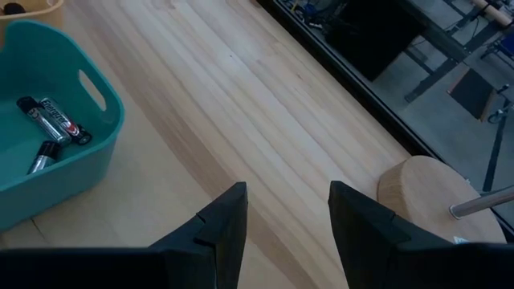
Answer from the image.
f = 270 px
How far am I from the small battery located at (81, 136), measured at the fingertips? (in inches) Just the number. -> 6.3
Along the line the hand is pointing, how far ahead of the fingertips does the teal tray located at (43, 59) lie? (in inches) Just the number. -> 3.4
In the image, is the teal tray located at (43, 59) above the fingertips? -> yes
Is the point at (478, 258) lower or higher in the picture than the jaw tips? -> lower
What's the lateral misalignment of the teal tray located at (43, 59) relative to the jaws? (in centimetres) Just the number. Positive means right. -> -15.4
